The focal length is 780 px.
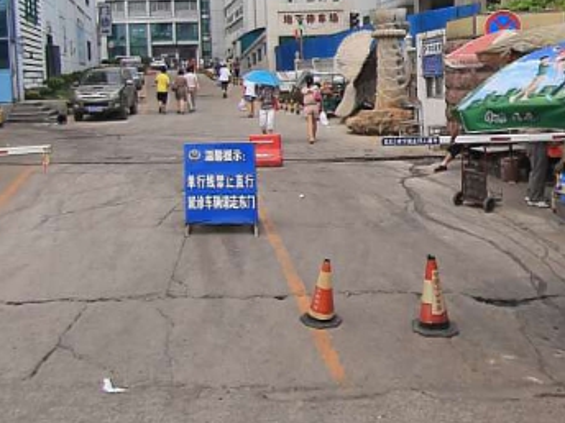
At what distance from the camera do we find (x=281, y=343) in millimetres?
6820

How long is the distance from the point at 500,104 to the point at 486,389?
2305mm

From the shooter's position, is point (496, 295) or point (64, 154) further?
point (64, 154)

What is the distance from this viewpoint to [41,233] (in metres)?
10.6

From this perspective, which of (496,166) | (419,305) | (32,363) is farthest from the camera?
(496,166)

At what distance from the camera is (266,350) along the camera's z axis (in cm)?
667

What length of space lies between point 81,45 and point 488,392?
56670 millimetres

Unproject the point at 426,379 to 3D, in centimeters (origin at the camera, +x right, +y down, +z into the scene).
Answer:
(108, 126, 616)

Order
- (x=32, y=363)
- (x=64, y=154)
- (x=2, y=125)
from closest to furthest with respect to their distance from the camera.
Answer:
1. (x=32, y=363)
2. (x=64, y=154)
3. (x=2, y=125)

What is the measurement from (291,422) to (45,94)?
28946 millimetres

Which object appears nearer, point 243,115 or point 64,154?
point 64,154

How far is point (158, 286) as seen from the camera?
833 centimetres

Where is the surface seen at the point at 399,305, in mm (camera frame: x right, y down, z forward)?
(1129, 900, 7802)

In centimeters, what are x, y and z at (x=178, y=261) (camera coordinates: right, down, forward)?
(-124, 58, 924)

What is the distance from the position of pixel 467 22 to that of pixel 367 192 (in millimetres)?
6230

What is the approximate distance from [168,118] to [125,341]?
22685mm

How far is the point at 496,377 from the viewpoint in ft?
20.4

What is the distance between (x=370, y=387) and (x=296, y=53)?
45.0m

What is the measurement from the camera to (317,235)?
10505 millimetres

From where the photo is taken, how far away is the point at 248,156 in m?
10.2

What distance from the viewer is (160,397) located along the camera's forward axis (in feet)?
18.8

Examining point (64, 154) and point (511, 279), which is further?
point (64, 154)

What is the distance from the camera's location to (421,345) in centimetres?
683
